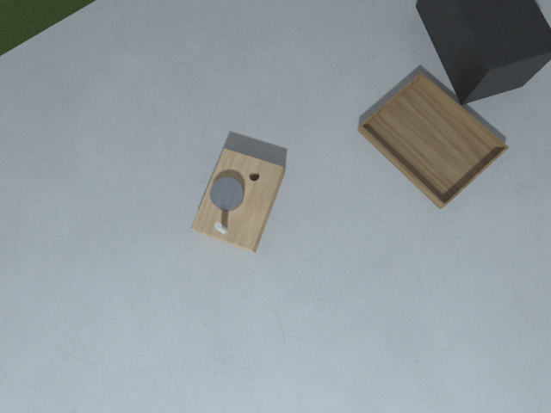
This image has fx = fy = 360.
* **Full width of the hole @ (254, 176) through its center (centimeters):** 0.8
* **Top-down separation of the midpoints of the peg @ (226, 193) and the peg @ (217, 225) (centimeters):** 2.8
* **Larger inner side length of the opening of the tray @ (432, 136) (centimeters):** 9.0
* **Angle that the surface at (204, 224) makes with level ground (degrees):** 0
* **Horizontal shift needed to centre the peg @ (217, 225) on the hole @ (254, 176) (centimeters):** 4.9
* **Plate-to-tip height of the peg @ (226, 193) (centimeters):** 0.7
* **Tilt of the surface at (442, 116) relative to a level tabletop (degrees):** 0
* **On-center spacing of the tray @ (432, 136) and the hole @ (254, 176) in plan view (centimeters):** 14.7
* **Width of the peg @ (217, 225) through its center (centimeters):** 0.5
